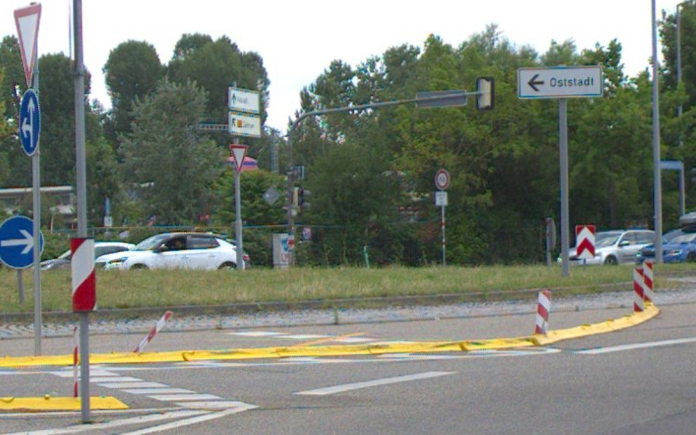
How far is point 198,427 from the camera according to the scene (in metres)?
20.0

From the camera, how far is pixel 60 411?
21.3 metres

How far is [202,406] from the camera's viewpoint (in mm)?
21734

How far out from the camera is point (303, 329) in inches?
1268

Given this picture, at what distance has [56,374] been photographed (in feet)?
83.0

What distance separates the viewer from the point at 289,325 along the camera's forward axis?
108 feet

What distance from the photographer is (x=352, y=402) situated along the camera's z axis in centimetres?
2229

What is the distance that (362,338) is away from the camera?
30811mm

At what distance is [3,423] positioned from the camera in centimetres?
2055
